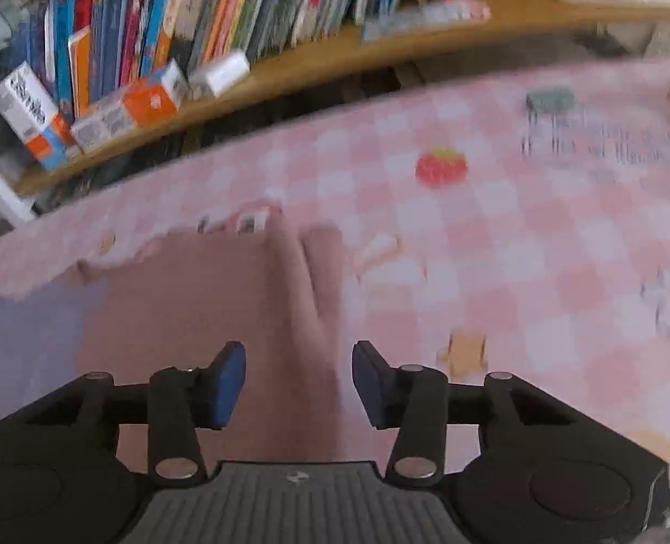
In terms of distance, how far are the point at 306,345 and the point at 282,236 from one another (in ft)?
0.29

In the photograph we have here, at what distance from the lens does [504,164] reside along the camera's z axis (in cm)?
25.5

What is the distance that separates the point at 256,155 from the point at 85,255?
0.20 metres

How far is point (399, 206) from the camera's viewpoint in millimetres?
263

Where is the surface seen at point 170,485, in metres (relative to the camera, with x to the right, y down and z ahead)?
(-0.024, 0.033, 0.052)

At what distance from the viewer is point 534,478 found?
52 mm

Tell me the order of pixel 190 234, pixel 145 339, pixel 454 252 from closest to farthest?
pixel 454 252
pixel 145 339
pixel 190 234

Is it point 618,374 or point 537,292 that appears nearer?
point 618,374

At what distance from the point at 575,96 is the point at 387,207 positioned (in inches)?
7.59

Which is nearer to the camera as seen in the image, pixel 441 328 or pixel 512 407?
pixel 512 407

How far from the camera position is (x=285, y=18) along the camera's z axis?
1.178 ft

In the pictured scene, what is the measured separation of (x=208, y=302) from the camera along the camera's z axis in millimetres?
264

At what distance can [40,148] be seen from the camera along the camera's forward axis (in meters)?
0.41

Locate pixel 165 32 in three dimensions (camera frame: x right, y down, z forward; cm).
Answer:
(-18.3, -26.6, 36.5)

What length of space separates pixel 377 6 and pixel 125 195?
340mm

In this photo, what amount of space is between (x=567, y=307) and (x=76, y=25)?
53.9 centimetres

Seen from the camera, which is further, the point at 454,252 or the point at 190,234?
the point at 190,234

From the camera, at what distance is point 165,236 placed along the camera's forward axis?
1.065 feet

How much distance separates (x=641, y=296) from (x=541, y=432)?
16.7 cm

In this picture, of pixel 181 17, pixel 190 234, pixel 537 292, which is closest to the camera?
pixel 537 292

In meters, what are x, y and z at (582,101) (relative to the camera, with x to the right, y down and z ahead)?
(0.206, -0.134, 0.265)

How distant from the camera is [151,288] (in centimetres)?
29.0

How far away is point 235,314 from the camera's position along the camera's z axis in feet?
0.82
